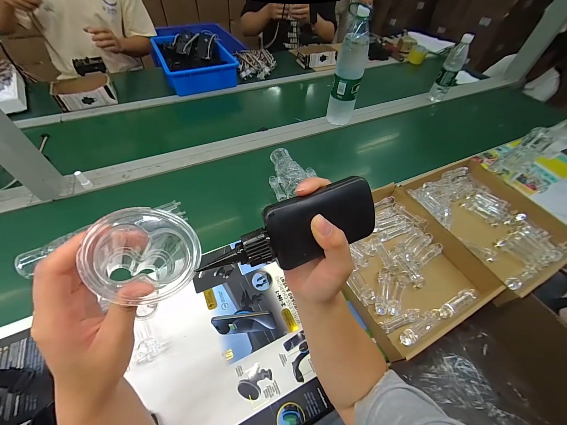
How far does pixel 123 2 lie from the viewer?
1056 millimetres

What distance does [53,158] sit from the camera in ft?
3.664

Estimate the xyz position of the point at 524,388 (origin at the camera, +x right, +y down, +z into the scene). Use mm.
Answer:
(625, 457, 620)

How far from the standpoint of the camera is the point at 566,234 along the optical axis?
0.543 m

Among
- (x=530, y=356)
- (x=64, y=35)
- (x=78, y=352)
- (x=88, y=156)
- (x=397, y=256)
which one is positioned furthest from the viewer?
(x=88, y=156)

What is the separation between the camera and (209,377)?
0.385 metres

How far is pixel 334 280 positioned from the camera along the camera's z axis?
198 mm

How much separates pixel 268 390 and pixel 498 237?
2.066ft

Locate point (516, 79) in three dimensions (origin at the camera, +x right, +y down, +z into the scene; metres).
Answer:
(1.202, -0.685, 1.233)

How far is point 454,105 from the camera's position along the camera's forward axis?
42.53 inches

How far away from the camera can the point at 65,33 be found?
996 mm

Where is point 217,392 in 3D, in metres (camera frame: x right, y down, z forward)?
(-0.103, 0.282, 0.374)

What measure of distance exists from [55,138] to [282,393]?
4.609 ft

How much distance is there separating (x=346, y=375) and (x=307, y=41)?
1438 millimetres

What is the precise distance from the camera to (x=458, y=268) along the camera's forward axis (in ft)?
1.693

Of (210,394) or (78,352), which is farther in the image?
(210,394)

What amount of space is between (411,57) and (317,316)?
5.218 feet

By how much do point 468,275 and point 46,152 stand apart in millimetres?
1614

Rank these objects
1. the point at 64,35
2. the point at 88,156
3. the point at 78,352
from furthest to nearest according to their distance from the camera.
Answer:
1. the point at 88,156
2. the point at 64,35
3. the point at 78,352

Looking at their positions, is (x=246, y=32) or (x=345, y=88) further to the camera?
(x=246, y=32)

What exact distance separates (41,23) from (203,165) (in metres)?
1.030

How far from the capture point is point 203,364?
0.395m

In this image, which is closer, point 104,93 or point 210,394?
point 210,394
